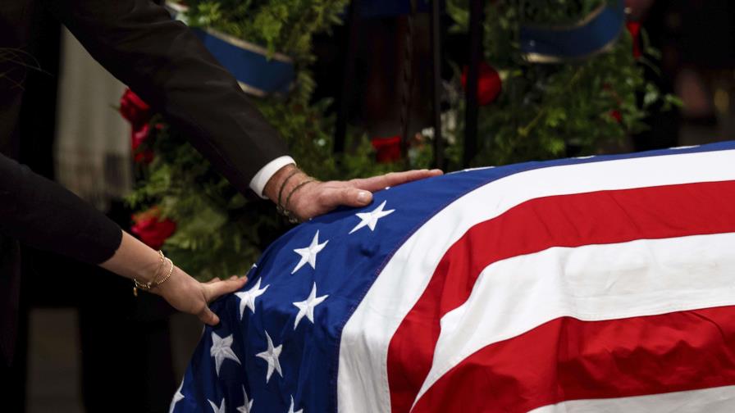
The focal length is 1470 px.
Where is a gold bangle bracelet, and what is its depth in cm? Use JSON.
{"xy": [153, 282], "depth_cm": 194.1}
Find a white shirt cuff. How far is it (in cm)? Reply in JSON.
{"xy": [268, 174], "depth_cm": 206.5}
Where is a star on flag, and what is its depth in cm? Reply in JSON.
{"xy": [271, 357], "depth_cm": 182.4}
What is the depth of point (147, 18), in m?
2.085
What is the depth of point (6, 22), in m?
1.919
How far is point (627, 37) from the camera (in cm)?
291.3
